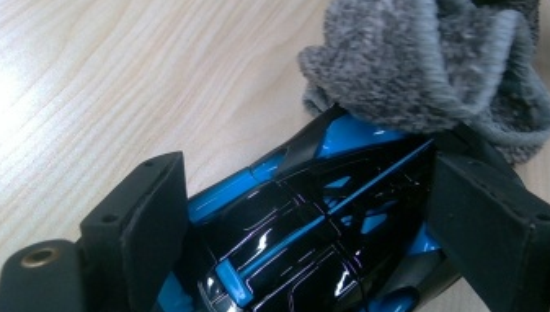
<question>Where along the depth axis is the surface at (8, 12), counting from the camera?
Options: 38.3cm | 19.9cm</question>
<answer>19.9cm</answer>
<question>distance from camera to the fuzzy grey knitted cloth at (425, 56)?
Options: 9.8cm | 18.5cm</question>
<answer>9.8cm</answer>
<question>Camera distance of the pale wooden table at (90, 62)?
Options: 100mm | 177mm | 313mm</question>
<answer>177mm</answer>
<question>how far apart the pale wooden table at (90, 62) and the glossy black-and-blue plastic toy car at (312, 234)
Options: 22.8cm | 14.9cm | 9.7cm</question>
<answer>14.9cm</answer>
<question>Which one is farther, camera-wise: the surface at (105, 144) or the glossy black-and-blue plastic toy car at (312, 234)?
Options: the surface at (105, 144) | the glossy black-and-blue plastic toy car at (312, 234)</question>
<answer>the surface at (105, 144)</answer>
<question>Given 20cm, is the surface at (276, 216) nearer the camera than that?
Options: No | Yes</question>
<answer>Yes</answer>
